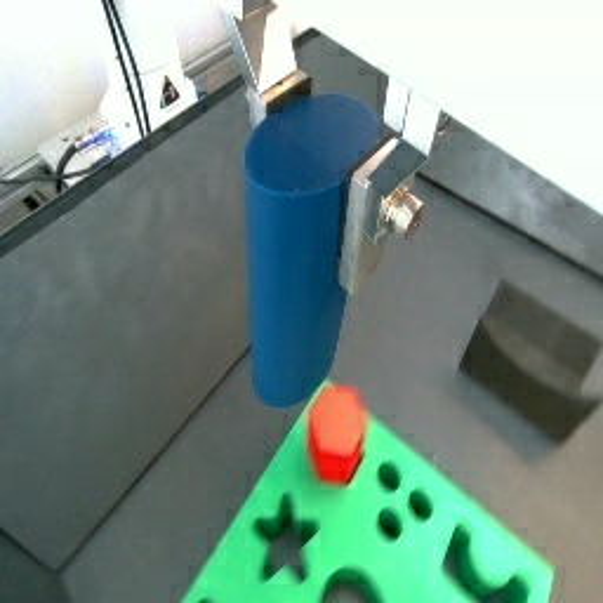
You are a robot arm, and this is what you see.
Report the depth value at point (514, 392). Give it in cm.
40.8
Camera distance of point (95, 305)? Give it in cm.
37.4
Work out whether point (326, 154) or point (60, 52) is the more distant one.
point (60, 52)
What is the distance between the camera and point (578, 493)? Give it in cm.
37.6
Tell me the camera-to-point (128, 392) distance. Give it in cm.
39.0
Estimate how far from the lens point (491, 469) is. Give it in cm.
39.0
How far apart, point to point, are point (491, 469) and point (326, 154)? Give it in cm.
37.6
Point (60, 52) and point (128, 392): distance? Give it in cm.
61.3
